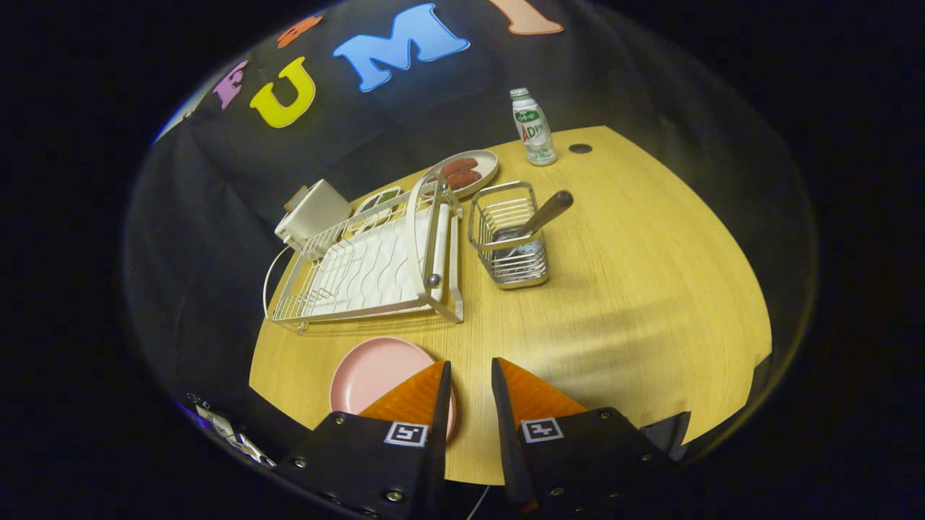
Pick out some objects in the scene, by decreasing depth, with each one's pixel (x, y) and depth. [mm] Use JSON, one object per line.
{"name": "white toaster", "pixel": [320, 208], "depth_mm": 539}
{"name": "white plate", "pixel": [487, 166], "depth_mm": 499}
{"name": "white dish rack", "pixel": [399, 254], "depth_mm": 416}
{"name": "clear plastic bottle", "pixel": [530, 120], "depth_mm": 341}
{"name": "pink plate", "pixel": [376, 366], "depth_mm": 278}
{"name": "utensil with brown handle", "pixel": [561, 201], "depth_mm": 138}

